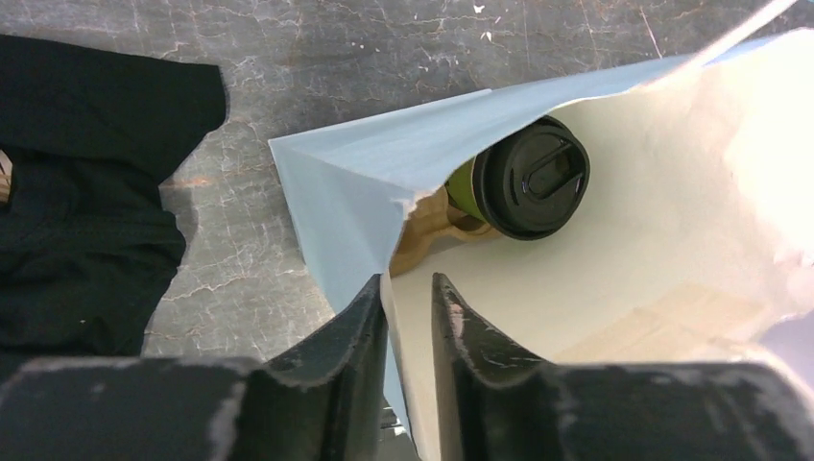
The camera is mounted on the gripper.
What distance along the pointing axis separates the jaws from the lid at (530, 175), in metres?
Approx. 0.124 metres.

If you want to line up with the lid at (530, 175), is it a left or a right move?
Right.

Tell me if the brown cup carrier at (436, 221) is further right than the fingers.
Yes.

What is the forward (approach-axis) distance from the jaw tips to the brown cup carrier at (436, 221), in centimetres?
Approx. 13.8 centimetres.

